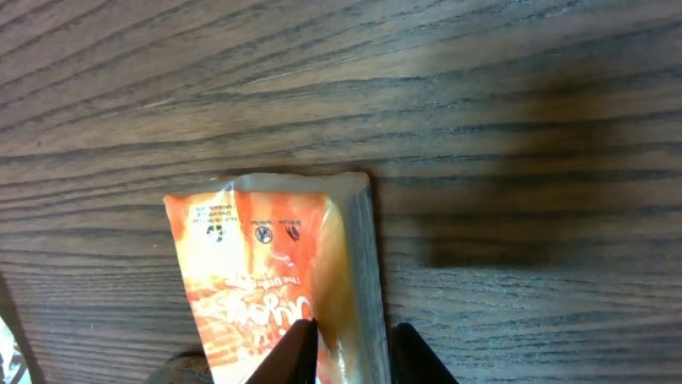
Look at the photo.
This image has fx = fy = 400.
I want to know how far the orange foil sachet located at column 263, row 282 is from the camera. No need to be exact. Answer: 11 cm
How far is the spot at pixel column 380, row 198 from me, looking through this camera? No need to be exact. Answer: 11 cm
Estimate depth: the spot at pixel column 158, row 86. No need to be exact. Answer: 13 cm
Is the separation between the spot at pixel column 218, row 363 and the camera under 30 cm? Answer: yes
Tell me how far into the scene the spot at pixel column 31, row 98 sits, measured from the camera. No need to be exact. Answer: 15 cm
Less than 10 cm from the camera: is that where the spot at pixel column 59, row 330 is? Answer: no
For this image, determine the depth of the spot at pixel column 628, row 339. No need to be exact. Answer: 10 cm
